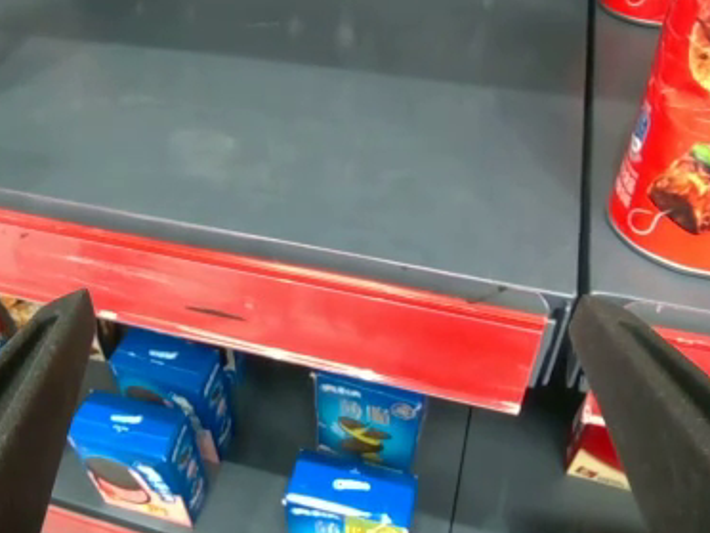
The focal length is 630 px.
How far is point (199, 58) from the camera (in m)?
0.36
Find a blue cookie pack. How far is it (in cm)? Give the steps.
Location: (348, 501)
Opposite edges: (286, 502), (408, 532)
Size in the image = √((408 - 286)² + (532 - 502)²) = 126 px
True size ≈ 9.9 cm
Depth = focal length · true size / size in the image = 630 · 9.9 / 126 = 49.5 cm
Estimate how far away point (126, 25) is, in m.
0.39
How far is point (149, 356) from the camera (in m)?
0.57
